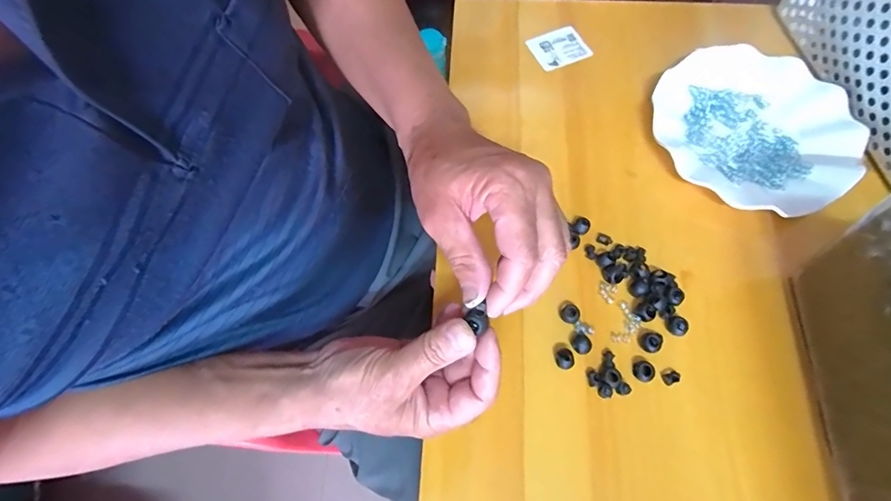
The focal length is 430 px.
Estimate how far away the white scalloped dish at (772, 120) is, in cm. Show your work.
Edge pixels: (651, 129), (868, 129)
Real span ≈ 20.9 cm
Span in pixels = 868 - 651 = 217 px
Distance from the camera = focal length · real span / span in pixels = 430 · 20.9 / 217 = 41.4 cm
